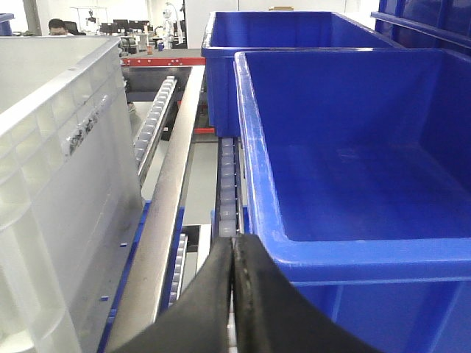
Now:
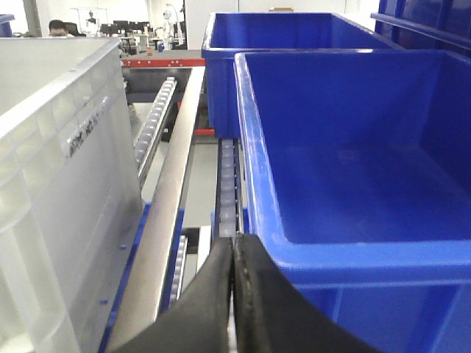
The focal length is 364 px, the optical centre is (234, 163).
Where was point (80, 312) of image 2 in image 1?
[80, 310]
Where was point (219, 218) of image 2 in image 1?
[219, 216]
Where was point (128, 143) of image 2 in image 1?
[128, 142]
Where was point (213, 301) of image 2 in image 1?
on the gripper
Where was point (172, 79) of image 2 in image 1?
[172, 77]
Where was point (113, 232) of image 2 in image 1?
[113, 230]
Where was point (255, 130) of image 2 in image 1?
[254, 128]
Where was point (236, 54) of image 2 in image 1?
[236, 53]
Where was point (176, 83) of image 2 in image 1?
[176, 82]
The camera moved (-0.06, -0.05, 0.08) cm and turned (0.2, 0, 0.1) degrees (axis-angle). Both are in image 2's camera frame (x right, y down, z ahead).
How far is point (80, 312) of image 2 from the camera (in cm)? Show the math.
Match in image 1: (80, 310)
Lens distortion: small
With the camera's turn undone = (80, 310) rotated by (-0.2, 0, -0.1) degrees = (80, 312)
Shift in x = 80 - 80 = 0 px, too small to triangulate
Depth: about 31.1 cm
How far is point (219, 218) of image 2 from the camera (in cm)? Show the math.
Match in image 1: (219, 216)
Lens distortion: small
With the camera's turn undone = (219, 216) rotated by (-0.2, 0, -0.1) degrees = (219, 217)
Shift in y = 217 - 218 = -1 px, too small to triangulate
Depth: about 49.7 cm
